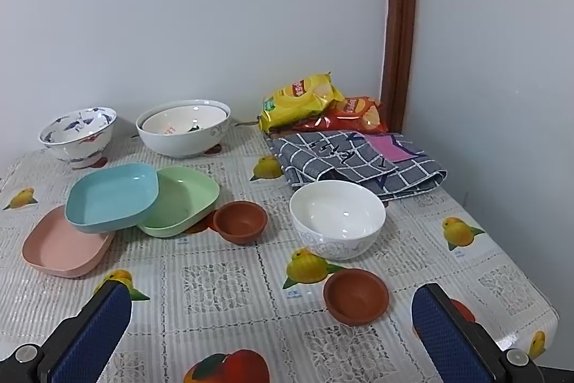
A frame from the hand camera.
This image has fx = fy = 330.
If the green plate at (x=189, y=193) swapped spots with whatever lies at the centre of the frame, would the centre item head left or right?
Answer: left
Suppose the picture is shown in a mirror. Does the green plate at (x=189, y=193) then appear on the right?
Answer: yes
